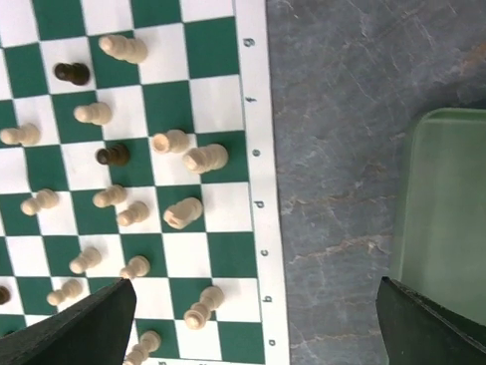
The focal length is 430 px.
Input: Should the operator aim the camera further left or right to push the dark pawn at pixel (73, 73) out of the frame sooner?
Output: right
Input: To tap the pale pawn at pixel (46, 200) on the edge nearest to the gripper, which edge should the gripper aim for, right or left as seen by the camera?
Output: right
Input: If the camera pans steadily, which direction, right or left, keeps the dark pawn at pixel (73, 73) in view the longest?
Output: left
